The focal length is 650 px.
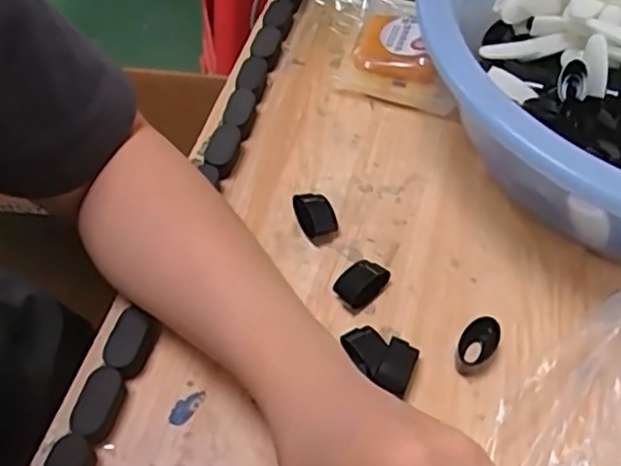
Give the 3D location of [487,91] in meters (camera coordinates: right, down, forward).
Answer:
(0.097, -0.077, 0.353)

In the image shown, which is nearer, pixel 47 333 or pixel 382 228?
pixel 382 228

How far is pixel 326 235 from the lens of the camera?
0.424 meters

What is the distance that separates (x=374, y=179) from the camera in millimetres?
459

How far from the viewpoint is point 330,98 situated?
0.508 m

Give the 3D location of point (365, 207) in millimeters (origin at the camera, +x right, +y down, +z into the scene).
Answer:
(38, -18, 446)

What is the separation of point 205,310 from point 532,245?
241 mm

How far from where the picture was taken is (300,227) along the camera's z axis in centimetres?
43.3

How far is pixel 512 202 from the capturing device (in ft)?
1.473

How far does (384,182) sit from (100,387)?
0.229 m

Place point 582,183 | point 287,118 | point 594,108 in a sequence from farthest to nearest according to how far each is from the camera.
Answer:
point 287,118, point 594,108, point 582,183

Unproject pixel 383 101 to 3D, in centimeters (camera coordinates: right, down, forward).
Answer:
(5.7, -10.2, 50.1)

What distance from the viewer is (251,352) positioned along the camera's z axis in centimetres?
28.4

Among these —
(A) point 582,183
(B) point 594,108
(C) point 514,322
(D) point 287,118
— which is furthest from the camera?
(D) point 287,118

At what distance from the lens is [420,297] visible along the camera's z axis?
40.4cm

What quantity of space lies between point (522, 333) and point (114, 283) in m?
0.240

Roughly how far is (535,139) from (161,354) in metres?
0.239

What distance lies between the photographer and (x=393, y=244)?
1.399 ft

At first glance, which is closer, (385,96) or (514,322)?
(514,322)

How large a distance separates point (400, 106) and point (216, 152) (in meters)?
0.149

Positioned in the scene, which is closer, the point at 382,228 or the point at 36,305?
the point at 382,228

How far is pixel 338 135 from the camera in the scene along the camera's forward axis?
48.6 centimetres

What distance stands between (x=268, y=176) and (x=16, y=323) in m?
0.217
